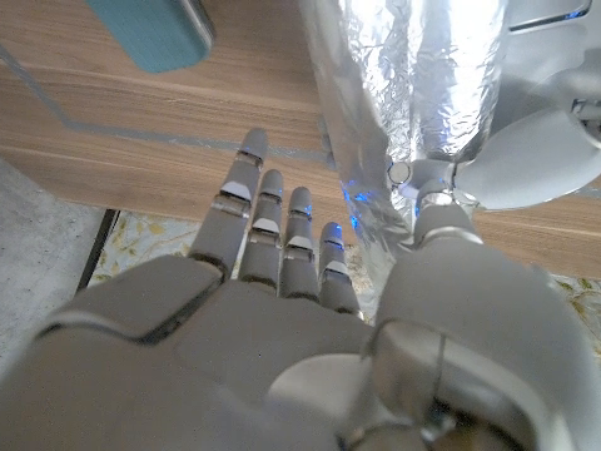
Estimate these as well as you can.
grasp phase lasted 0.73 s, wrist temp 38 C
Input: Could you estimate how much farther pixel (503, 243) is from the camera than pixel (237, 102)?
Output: The difference in camera distance, pixel (503, 243) minus pixel (237, 102), is 14.9 cm.
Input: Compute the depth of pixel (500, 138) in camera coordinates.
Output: Along the camera's viewing axis, pixel (500, 138) is 13.9 cm out.
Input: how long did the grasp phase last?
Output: 0.73 s
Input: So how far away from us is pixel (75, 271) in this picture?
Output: The camera's distance to pixel (75, 271) comes out to 76.0 cm.
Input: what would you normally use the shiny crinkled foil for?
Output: Foil like that is normally used for wrapping or covering things, such as food.
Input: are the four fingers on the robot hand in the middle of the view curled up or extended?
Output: Extended, mostly straight
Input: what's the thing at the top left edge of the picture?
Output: It's a teal object with rounded corners and a grey edge, lying on the wood-look surface.
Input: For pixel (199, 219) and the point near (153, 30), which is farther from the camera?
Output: For pixel (199, 219) versus the point near (153, 30), the deeper object is pixel (199, 219).
